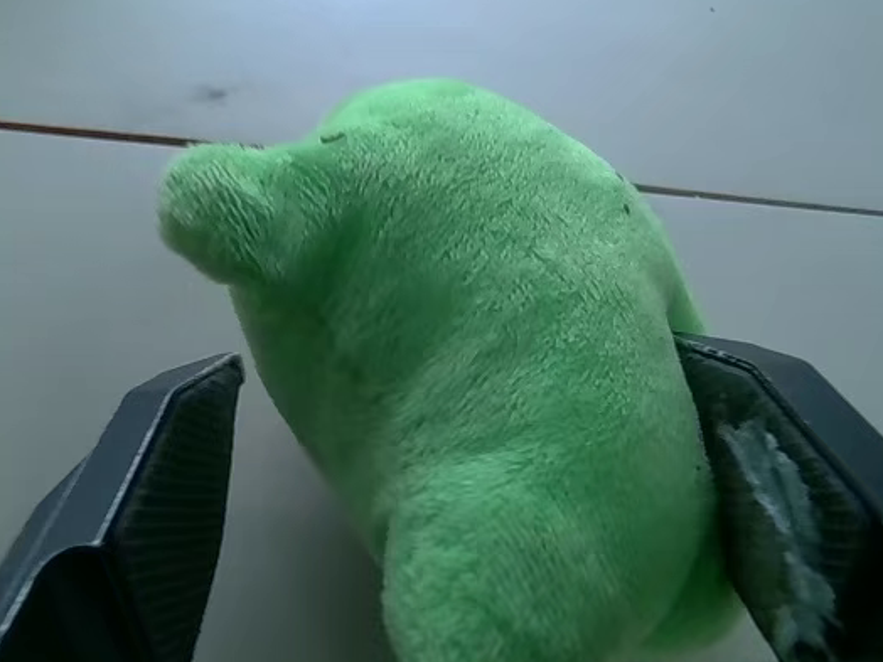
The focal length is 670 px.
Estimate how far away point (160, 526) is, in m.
0.072
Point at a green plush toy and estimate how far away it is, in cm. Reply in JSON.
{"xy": [504, 395], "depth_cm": 7.7}
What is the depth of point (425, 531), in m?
0.071
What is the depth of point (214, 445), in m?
0.095
